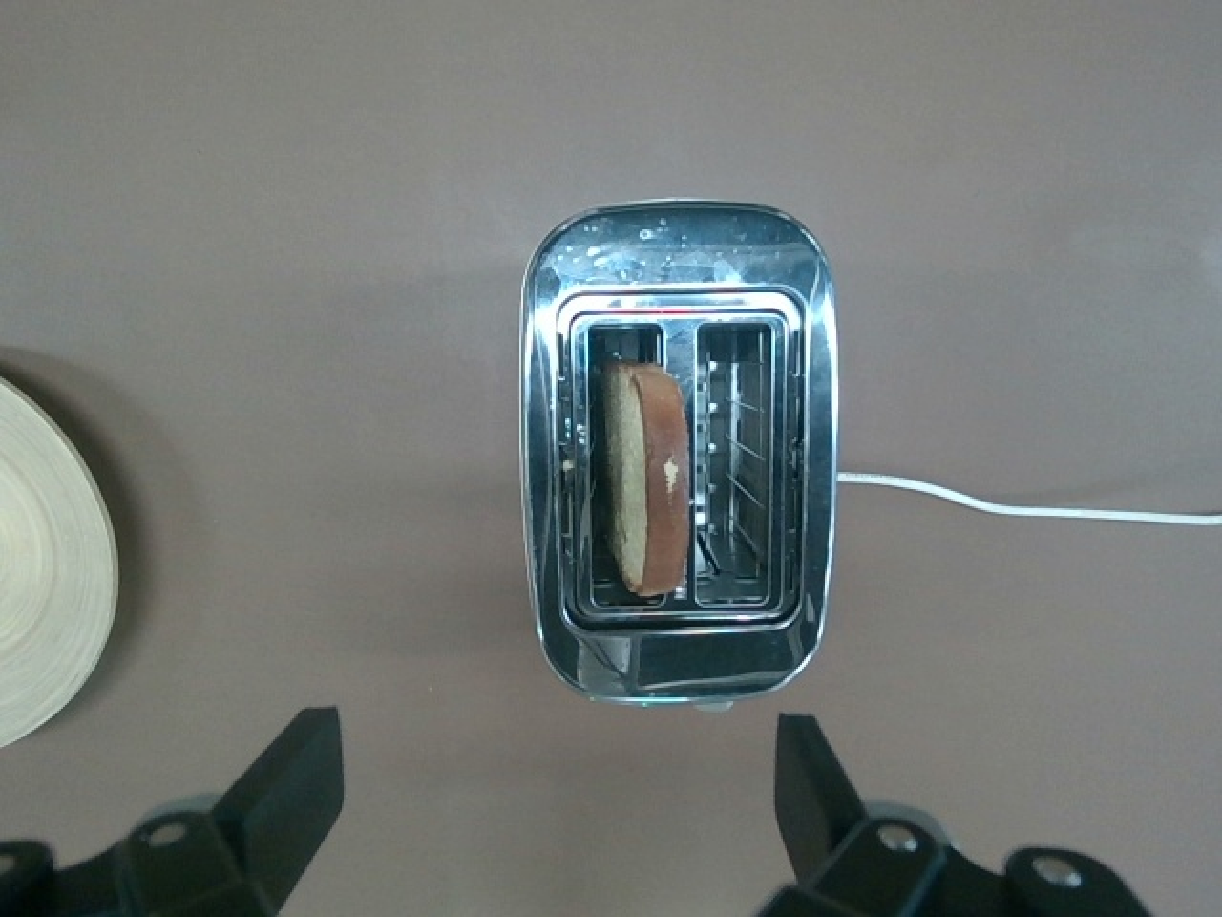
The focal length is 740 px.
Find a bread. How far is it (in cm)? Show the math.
Pixel: (642, 400)
Endpoints: (644, 364), (651, 595)
Size in the image = sqrt((651 - 644)^2 + (595 - 364)^2) = 231 px
Actual size: about 10.3 cm
Depth = focal length * actual size / size in the image = 740 * 10.3 / 231 = 33.0 cm
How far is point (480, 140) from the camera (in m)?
0.509
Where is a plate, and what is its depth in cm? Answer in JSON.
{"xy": [58, 535], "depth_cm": 52.7}
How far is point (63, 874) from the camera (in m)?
0.105
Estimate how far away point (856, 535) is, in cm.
55.2
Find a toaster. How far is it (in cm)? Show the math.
Pixel: (711, 291)
Endpoints: (678, 201), (678, 702)
Size in the image = 702 - 201 = 501 px
Actual size: about 24.5 cm
Depth = focal length * actual size / size in the image = 740 * 24.5 / 501 = 36.2 cm
